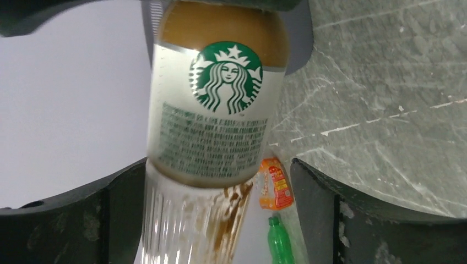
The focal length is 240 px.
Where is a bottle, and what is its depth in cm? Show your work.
Pixel: (277, 236)
Edge pixels: (268, 243), (289, 238)
Apparent size = √((289 - 268)² + (243 - 238)²) = 22 px
True size ≈ 6.4 cm
Depth = focal length · true size / apparent size = 240 · 6.4 / 22 = 69.8 cm
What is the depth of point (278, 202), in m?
0.623
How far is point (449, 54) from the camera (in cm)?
29.1
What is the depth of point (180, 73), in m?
0.076
